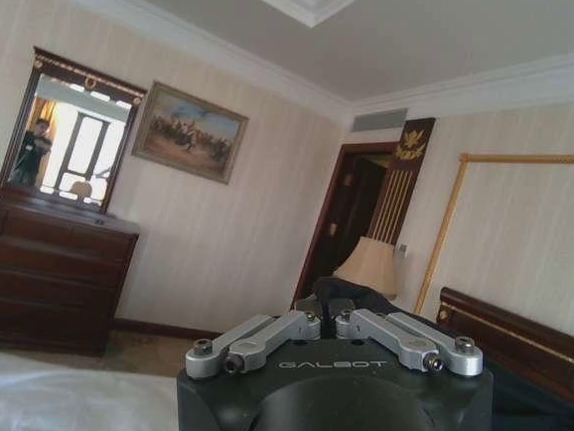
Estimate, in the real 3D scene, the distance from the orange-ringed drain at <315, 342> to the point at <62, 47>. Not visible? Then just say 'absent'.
absent

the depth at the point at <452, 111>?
Roughly 2.54 m.

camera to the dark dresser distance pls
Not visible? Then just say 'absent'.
It's about 2.49 m away.

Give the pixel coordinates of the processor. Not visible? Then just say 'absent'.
absent

